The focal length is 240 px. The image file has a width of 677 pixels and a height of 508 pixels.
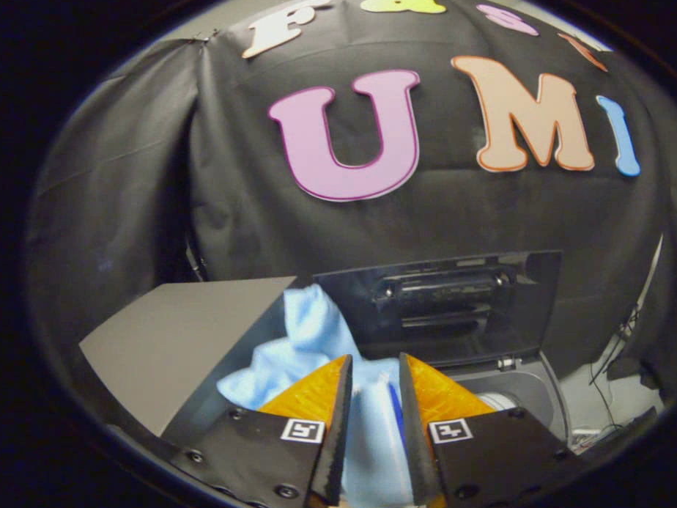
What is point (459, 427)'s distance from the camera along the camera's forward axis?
52 millimetres

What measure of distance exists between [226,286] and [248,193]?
0.296 meters

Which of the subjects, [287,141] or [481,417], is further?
[287,141]

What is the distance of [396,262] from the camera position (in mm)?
502

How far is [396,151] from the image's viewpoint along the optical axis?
392 mm

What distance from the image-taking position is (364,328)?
0.346 m

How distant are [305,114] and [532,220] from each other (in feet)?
1.728

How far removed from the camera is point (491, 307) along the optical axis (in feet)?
0.910

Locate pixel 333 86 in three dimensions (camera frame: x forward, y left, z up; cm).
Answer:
(36.5, 3.3, 38.0)

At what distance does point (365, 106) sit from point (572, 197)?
1.594ft

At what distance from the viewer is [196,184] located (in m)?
0.534

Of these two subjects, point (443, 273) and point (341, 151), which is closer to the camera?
point (443, 273)

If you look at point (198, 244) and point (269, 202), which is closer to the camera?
point (269, 202)

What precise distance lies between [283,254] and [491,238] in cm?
47.9

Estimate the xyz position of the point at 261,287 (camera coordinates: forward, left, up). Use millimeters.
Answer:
(318, 108, -51)

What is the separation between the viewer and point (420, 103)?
13.14 inches

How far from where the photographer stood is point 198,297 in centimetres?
32.5

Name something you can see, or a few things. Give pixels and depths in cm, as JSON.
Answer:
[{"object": "dark grey top-loading washing machine", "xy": [531, 390], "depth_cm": 21.8}]
